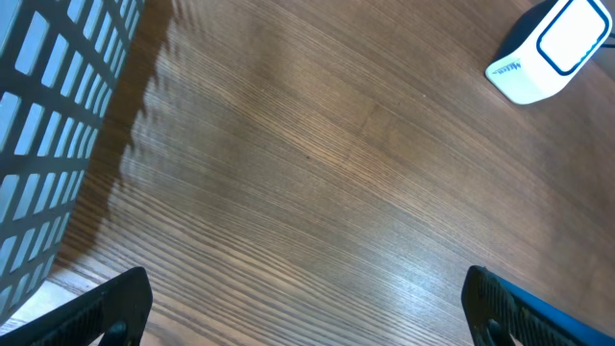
- The grey lattice basket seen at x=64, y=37 relative to the end effector axis, up/down, as seen from the wrist camera?
- Approximately 2.6 in up.
- Going 2 in along the direction the fingers point: short of the grey lattice basket still?
- yep
- You're trying to reach the grey lattice basket. Move left or right?
- Left, no doubt.
